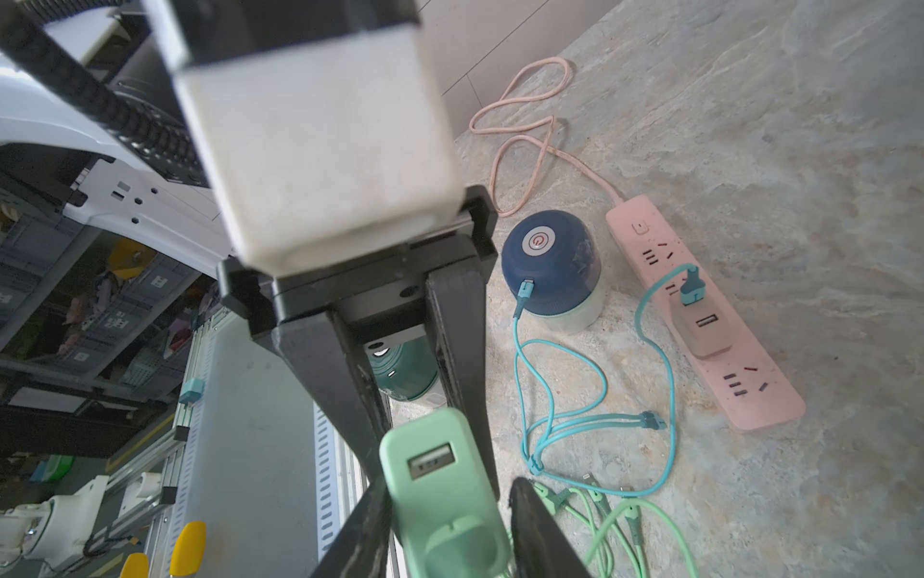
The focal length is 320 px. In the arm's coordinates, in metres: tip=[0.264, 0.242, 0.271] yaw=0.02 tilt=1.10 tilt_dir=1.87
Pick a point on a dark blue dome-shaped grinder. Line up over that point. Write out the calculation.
Dark blue dome-shaped grinder: pixel (549, 250)
Where the gripper would land: (449, 492)
Error right in the image ≈ 0.026 m
Error up in the image ≈ 0.182 m
Image right, in the arm's axes = (cos(yaw), sin(yaw)) = (cos(0.02), sin(0.02)) = (1.000, 0.020)
Image up, in the arm's axes = (-sin(yaw), cos(yaw)) = (-0.020, 1.000)
Move = error right × image right + error up × image up = 0.026 × (1.000, 0.020) + 0.182 × (-0.020, 1.000) = (0.022, 0.183) m
Target = tip + move = (0.264, 0.242) + (0.022, 0.183) = (0.286, 0.425) m
Length of the move = √(0.022² + 0.183²) = 0.184 m
Lined up before moving (within 0.02 m)? 0.184 ≥ 0.02, so no
